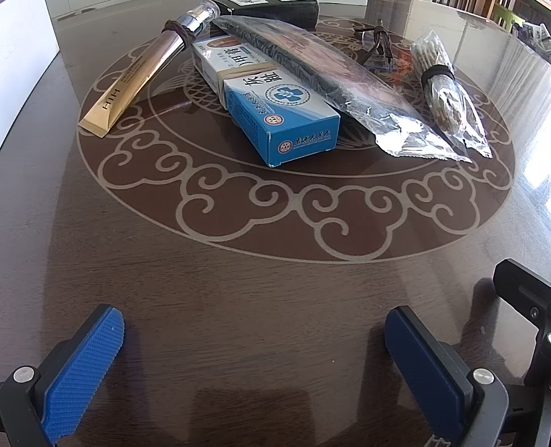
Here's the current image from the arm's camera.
In this photo, of pixel 385,60 and pixel 346,232, the more distant one is pixel 385,60.
The actual distance between pixel 385,60 and pixel 184,284 is close to 26 cm.
A straight line from pixel 346,232 to pixel 226,69 would be 12 cm long.
Pixel 255,401 sits 10 cm from the camera.
Looking through the camera, pixel 226,69 is about 18 cm away.
Between pixel 363,201 and pixel 184,284, the object deeper in the scene is pixel 363,201.
Pixel 363,201 and pixel 102,331 sit about 13 cm from each other.
